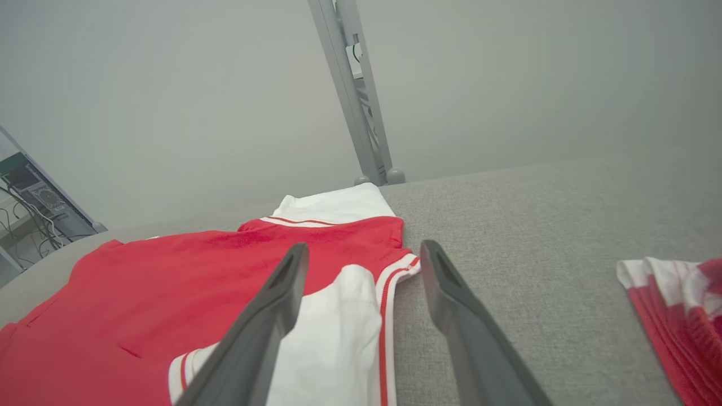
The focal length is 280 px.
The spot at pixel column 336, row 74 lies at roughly 49.3 cm from the camera.
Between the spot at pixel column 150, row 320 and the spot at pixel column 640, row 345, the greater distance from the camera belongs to the spot at pixel column 150, row 320.
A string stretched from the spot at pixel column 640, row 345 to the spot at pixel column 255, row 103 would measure 62.1 cm.
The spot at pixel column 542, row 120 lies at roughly 46.7 cm from the camera.
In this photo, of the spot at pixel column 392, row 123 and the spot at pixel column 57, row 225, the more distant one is the spot at pixel column 57, row 225.
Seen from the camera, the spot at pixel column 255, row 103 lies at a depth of 55.1 cm.
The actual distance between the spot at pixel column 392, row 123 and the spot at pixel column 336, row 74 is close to 13.2 cm.
